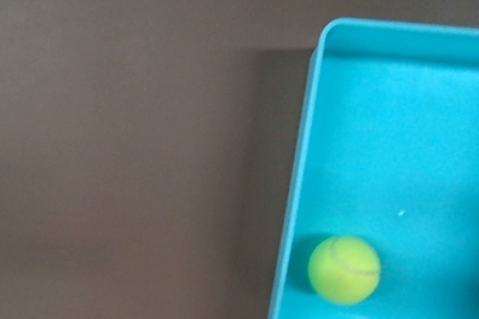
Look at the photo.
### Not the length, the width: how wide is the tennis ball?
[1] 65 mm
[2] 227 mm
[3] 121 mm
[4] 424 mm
[1] 65 mm

